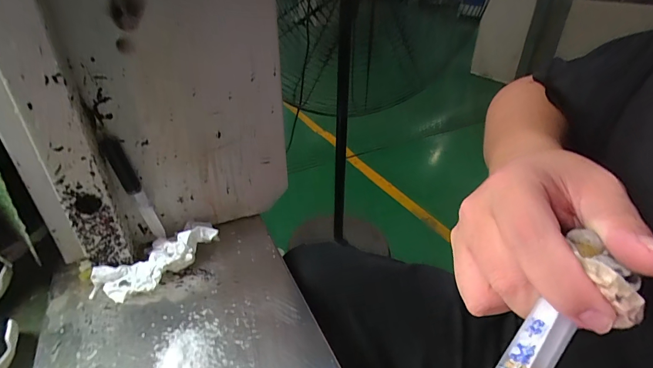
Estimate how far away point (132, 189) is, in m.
0.370
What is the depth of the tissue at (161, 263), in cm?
38.7
